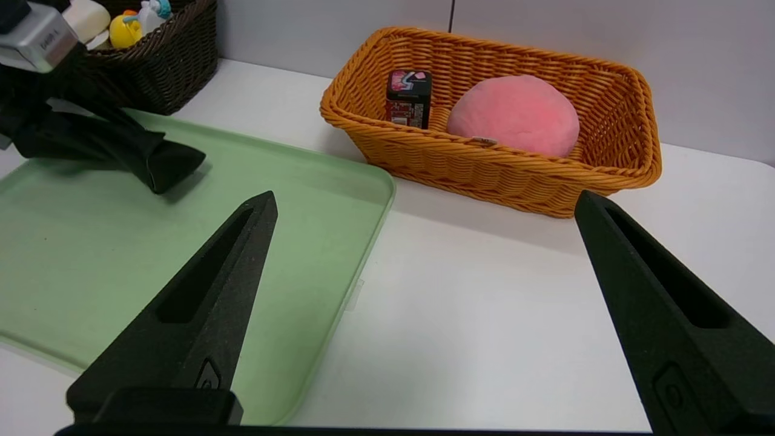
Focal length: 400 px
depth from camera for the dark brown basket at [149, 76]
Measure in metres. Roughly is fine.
Approx. 0.43 m
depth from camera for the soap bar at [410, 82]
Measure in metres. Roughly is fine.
Approx. 0.36 m
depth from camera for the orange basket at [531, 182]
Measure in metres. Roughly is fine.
Approx. 0.34 m
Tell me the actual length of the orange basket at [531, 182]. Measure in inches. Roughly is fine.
Approx. 11 in
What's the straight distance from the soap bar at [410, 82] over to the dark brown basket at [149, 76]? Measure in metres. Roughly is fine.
Approx. 0.29 m
